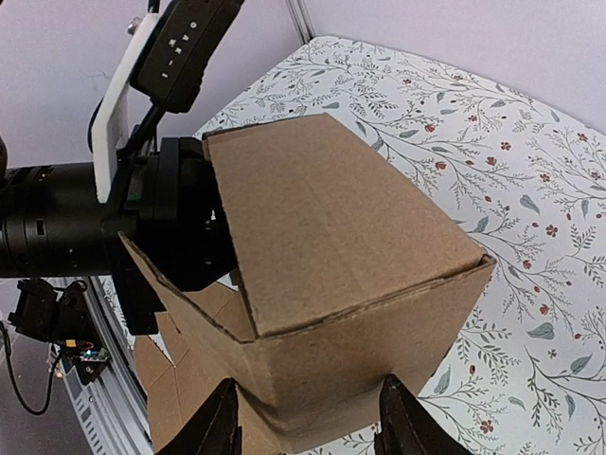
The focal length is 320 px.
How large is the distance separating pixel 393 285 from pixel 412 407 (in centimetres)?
3.5

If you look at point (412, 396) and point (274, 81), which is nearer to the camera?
point (412, 396)

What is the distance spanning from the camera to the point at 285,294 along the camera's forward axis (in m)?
0.06

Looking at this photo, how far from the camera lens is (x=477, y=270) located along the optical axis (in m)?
0.07

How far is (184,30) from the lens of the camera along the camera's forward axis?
0.09m

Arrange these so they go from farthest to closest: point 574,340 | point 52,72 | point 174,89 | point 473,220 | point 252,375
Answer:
point 52,72, point 473,220, point 574,340, point 174,89, point 252,375

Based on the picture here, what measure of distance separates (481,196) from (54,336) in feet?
2.08

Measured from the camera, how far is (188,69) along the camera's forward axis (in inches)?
3.96

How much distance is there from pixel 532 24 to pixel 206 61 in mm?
496

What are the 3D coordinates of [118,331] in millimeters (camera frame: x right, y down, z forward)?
(-282, 161, 419)

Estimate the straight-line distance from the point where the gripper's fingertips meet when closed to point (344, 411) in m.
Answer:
0.02

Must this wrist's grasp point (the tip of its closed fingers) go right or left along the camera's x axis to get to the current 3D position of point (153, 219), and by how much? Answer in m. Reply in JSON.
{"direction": "left", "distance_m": 0.053}

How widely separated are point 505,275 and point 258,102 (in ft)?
1.70

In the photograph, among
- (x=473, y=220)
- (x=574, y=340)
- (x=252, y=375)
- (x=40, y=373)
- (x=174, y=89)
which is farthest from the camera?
(x=40, y=373)

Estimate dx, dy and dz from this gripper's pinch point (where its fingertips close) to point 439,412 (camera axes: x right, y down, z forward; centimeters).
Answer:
(13.2, 13.1, 16.9)

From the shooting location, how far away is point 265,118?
56.1 centimetres

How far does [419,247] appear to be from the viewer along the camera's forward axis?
7.4 centimetres

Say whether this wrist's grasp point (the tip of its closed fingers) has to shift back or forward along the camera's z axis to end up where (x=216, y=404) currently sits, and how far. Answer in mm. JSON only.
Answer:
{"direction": "back", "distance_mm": 18}

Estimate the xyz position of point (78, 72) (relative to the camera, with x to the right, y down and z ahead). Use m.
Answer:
(-0.392, -0.265, 0.421)

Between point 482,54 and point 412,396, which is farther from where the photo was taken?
point 482,54

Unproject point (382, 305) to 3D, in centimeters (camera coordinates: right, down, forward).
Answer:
(1.6, 1.6, 6.2)

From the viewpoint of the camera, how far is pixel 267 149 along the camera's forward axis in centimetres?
11.5

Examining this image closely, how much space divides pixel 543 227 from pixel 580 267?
7.0 centimetres

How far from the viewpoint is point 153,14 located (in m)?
0.09

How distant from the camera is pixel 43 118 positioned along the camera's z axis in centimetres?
41.3

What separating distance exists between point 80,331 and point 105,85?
425 mm

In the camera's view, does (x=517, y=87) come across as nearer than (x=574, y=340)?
No
